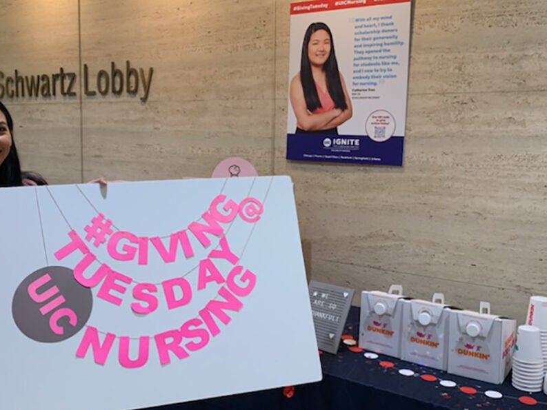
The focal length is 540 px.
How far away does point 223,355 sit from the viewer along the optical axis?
1.47 metres

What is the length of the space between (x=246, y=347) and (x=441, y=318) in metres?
0.81

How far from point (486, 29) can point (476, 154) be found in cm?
53

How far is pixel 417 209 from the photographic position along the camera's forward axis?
2.50m

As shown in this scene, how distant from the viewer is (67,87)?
3.62m

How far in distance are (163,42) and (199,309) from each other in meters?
2.13

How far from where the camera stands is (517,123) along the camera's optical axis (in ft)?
7.33

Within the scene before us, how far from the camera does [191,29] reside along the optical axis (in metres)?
3.09

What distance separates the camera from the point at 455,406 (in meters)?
1.69

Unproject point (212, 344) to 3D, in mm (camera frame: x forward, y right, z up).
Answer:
(1480, -169, -386)

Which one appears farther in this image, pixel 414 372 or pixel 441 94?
pixel 441 94

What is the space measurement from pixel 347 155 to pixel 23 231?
160 cm

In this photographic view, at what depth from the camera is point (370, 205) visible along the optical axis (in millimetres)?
2620

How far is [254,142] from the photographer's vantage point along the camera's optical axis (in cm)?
291

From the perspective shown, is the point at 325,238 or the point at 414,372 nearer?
the point at 414,372

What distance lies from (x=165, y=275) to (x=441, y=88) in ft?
5.03

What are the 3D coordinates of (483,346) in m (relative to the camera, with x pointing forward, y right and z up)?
(1.86, 0.72, -0.49)

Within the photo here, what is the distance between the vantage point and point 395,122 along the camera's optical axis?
2.49 m

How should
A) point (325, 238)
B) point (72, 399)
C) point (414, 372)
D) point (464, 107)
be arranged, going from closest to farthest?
1. point (72, 399)
2. point (414, 372)
3. point (464, 107)
4. point (325, 238)

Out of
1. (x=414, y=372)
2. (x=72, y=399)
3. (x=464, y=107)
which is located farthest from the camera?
(x=464, y=107)

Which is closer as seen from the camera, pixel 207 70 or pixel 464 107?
pixel 464 107

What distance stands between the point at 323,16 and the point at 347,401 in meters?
1.78

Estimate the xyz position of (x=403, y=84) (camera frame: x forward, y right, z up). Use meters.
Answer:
(2.47, 0.59, 0.55)
